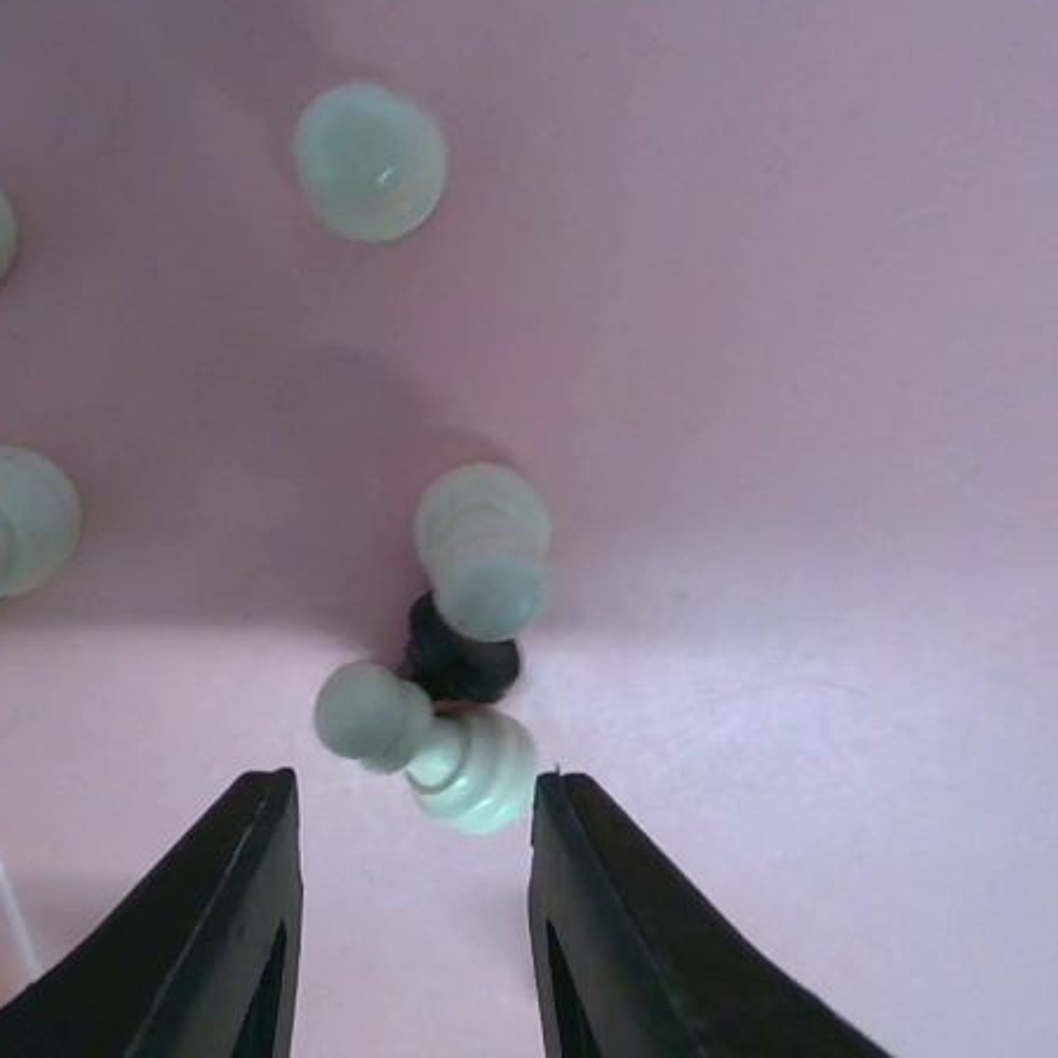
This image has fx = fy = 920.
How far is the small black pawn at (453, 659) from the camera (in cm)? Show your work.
Actual span: about 1.5 cm
Edge pixels: (409, 634), (506, 691)
Span in the image = sqrt((506 - 409)^2 + (691 - 634)^2) = 113 px
Distance from the camera = focal length * actual span / span in the image = 920 * 1.5 / 113 = 12.2 cm
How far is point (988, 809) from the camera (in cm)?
12.8
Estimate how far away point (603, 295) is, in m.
0.11
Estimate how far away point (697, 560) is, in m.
0.12
